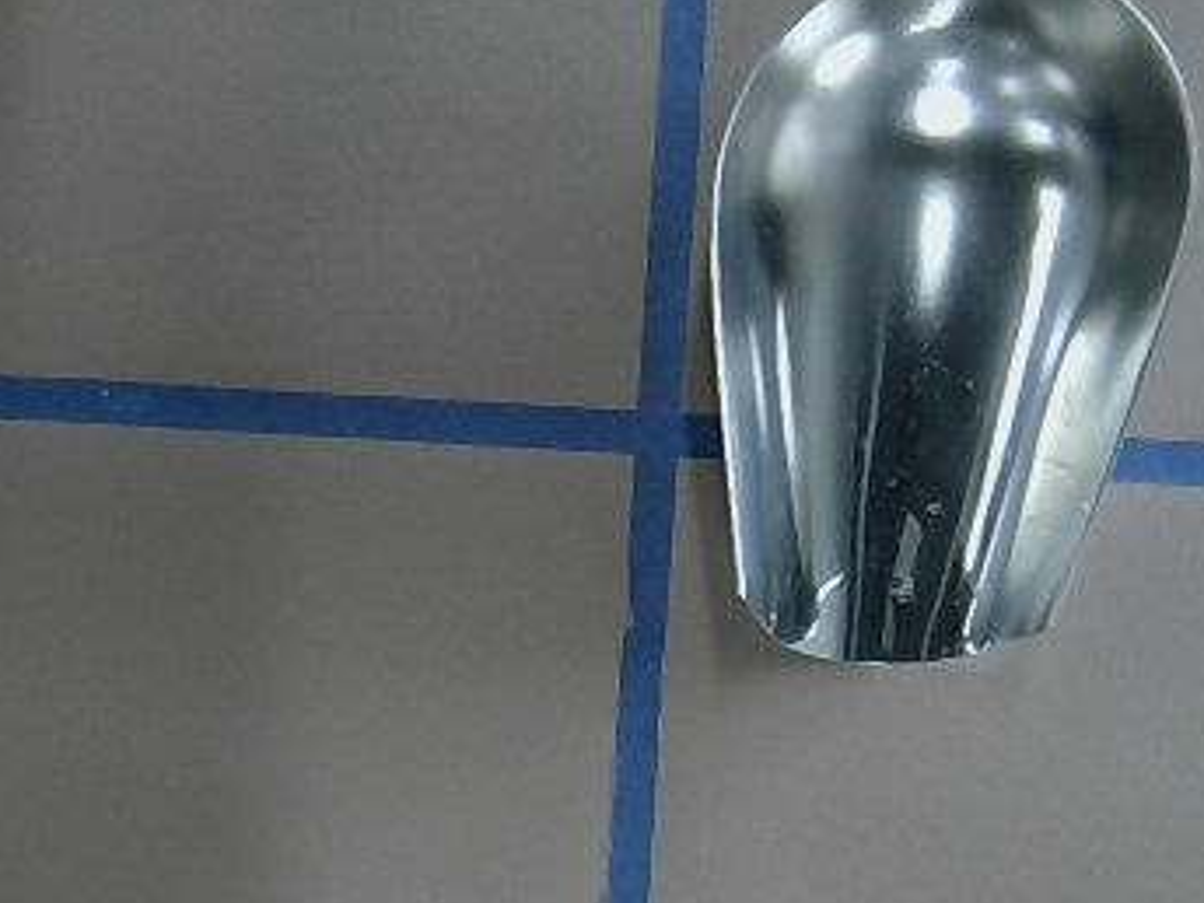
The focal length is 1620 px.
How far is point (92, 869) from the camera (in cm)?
37.0
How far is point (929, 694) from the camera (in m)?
0.367
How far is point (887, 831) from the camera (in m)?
0.368
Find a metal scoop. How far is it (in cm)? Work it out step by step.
Position in the image: (953, 337)
Edges: (714, 192), (1171, 283)
Size in pixels = sqrt((1171 - 714)^2 + (283 - 192)^2) = 466 px
Actual size: about 9.4 cm
Distance = focal length * actual size / size in pixels = 1620 * 9.4 / 466 = 32.7 cm
